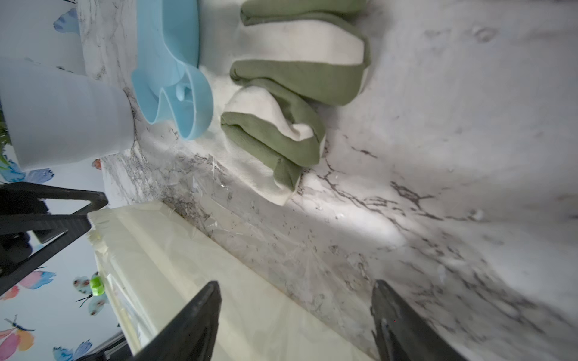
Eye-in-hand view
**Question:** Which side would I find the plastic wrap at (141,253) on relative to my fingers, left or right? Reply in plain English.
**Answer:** Left!

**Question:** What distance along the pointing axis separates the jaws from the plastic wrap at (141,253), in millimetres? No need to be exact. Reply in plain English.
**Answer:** Something like 72mm.

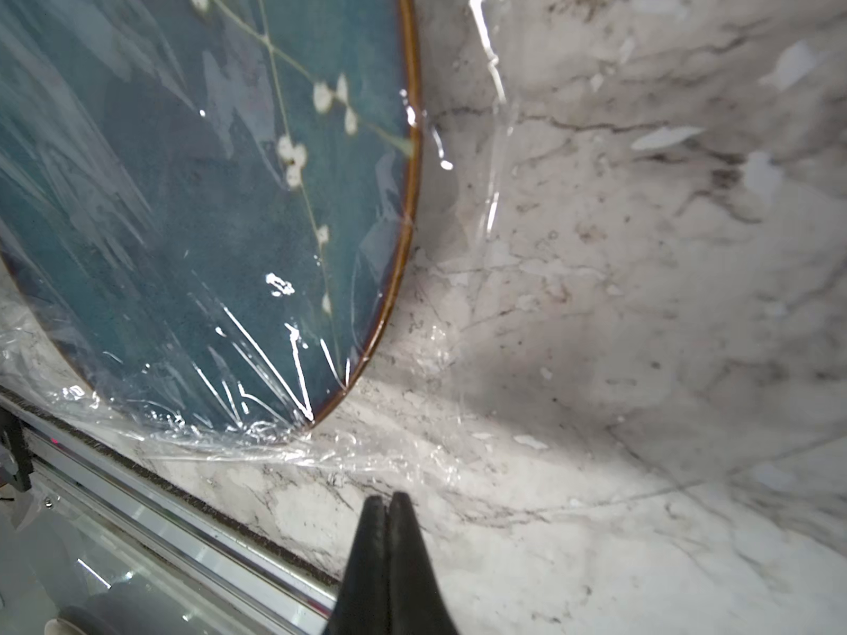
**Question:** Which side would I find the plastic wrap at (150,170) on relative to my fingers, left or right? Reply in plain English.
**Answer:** Left!

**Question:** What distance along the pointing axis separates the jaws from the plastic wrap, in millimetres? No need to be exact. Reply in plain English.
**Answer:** Something like 66mm.

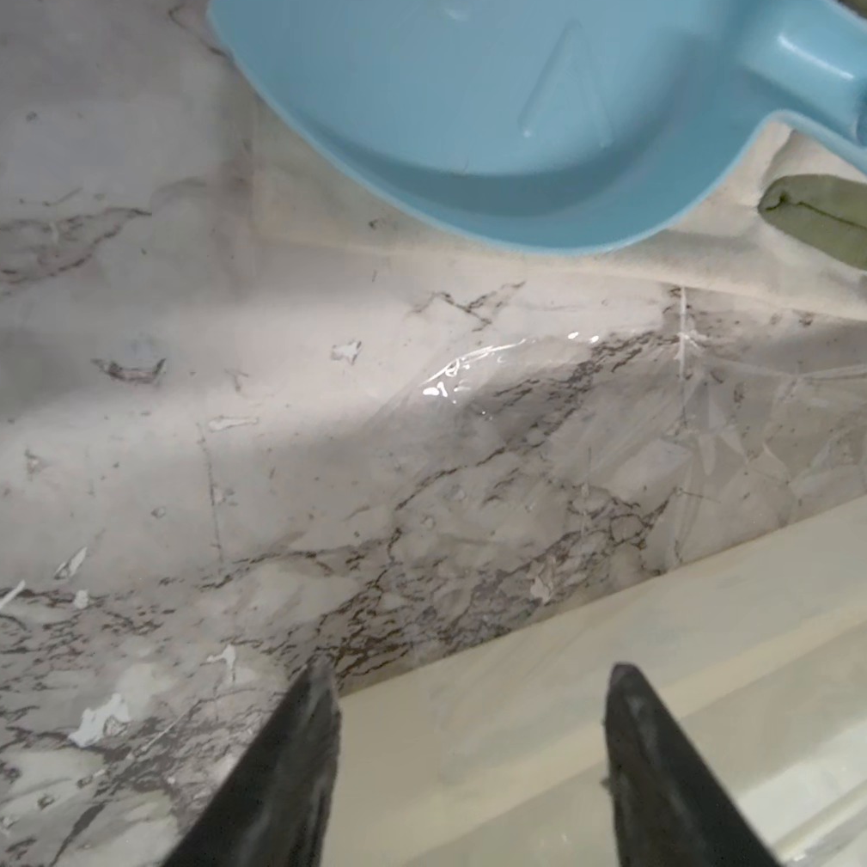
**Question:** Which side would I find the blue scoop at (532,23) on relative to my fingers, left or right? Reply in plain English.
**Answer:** Right!

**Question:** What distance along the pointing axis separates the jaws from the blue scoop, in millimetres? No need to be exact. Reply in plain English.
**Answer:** Something like 109mm.

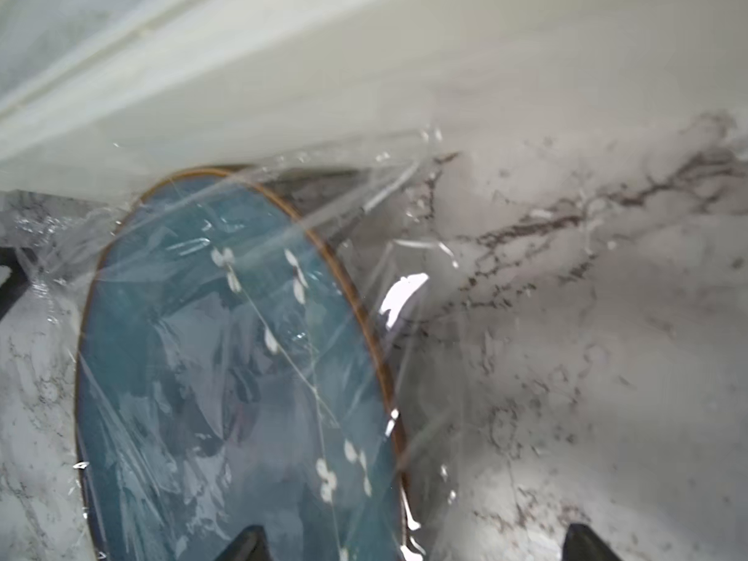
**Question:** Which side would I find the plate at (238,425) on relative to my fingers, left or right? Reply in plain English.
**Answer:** Left!

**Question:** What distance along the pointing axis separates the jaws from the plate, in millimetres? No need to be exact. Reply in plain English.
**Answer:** Something like 70mm.

